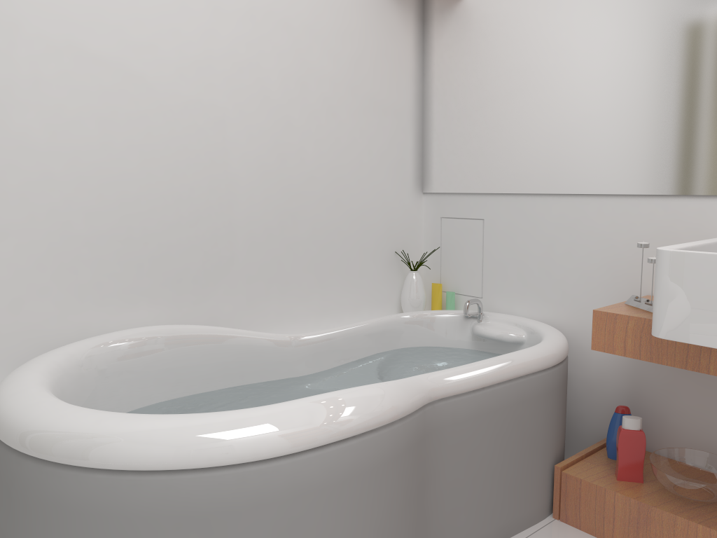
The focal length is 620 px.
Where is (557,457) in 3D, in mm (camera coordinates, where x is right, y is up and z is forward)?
(653, -621, 2042)

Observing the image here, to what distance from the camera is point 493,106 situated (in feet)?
8.11

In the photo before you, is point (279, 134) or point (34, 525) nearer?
point (34, 525)

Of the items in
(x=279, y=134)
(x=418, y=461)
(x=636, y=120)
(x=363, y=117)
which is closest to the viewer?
(x=418, y=461)

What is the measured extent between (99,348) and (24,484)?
597 millimetres

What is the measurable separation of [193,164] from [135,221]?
0.28m

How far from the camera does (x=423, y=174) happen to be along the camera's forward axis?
279 cm

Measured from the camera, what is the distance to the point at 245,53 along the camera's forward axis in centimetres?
217

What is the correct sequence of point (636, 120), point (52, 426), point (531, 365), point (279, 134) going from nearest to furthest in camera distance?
point (52, 426)
point (531, 365)
point (636, 120)
point (279, 134)

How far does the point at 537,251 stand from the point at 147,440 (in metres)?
1.70

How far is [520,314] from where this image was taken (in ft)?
8.13

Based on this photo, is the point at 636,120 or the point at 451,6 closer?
the point at 636,120

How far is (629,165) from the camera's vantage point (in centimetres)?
208

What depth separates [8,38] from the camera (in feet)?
5.56

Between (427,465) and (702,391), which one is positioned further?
(702,391)

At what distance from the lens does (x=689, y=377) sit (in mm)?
2005

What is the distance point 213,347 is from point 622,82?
5.29 ft

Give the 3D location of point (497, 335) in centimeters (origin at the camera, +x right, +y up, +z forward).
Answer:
(52, -25, 232)

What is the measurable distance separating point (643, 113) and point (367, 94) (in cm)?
105

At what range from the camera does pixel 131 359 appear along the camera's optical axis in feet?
6.03

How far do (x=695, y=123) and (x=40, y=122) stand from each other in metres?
1.95

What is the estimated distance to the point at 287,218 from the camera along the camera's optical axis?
235 cm

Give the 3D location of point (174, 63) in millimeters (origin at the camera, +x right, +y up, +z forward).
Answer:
(-593, 663, 2004)
